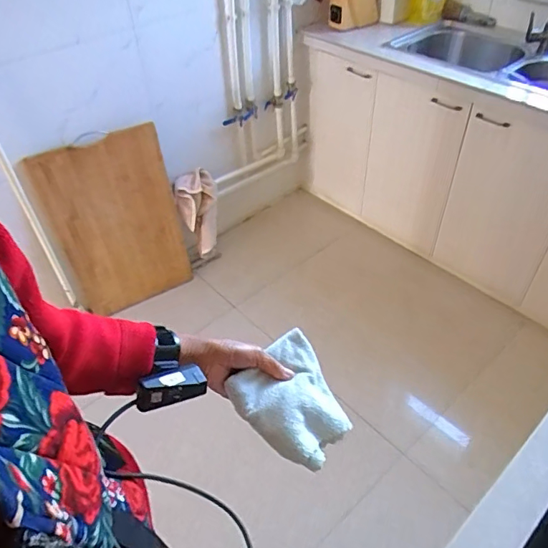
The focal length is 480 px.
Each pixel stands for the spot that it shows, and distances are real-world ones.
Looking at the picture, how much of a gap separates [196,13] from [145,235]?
2.434 ft

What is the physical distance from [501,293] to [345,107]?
91.4cm

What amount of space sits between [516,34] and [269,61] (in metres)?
0.869

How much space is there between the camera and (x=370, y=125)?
1.826 m

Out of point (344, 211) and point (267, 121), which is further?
point (344, 211)

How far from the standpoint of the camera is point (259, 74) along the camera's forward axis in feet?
5.665

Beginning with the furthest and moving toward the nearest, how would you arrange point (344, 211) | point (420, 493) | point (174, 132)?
point (344, 211) > point (174, 132) > point (420, 493)

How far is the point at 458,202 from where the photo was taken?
1.695 metres

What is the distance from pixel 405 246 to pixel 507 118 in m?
0.679

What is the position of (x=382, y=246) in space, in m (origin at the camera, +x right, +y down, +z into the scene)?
(0.448, -0.116, 1.961)

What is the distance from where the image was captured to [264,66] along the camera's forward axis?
67.61 inches

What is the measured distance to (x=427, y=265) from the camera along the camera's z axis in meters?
1.860

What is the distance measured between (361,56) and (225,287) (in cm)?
97.0

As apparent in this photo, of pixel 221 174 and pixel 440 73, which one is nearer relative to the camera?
pixel 440 73

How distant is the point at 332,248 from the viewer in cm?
197.3

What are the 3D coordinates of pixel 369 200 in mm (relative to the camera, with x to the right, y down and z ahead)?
(405, -311, 2012)

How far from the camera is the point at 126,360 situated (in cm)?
49.3

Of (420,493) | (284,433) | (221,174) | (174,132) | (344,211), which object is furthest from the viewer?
(344,211)

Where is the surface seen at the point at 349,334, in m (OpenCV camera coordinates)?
(0.271, 0.219, 1.715)

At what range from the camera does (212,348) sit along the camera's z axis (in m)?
0.552

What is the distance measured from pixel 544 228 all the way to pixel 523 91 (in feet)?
1.405

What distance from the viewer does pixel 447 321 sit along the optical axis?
1682 millimetres

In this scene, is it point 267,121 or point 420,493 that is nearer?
point 420,493
